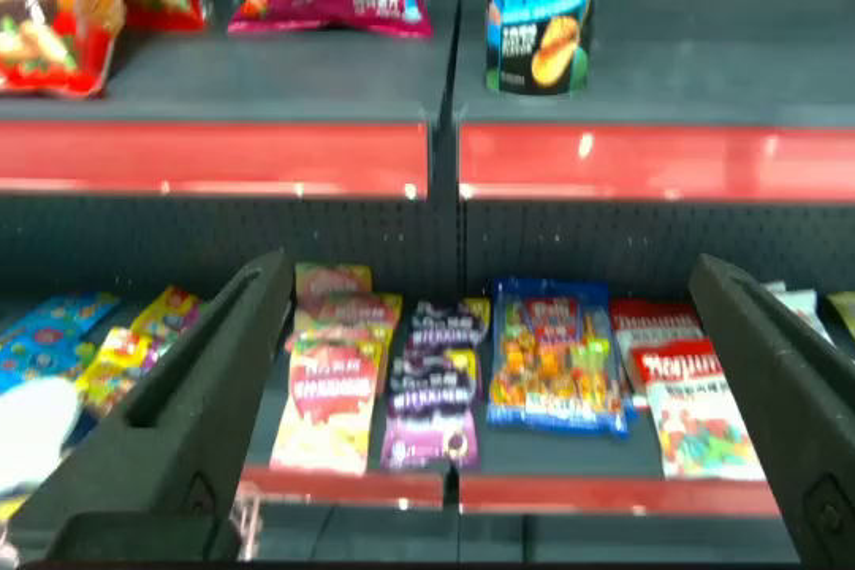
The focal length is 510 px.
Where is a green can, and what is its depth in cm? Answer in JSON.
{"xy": [539, 45], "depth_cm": 28.5}
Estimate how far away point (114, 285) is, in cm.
77.6
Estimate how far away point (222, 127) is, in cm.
29.1
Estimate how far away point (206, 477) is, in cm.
8.2
